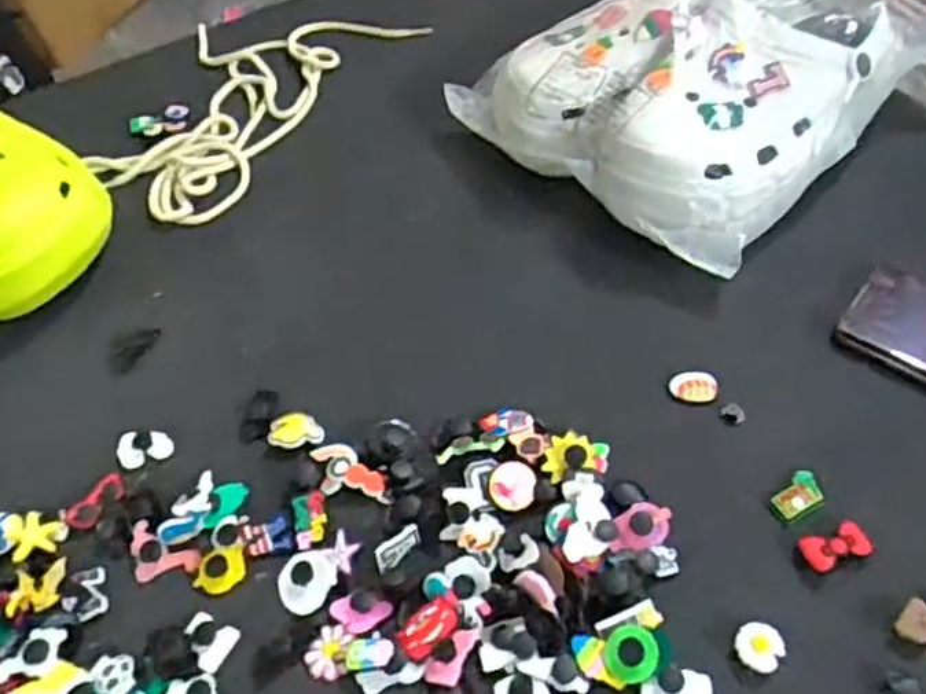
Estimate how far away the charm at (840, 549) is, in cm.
41.0
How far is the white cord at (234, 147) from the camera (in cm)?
69.2
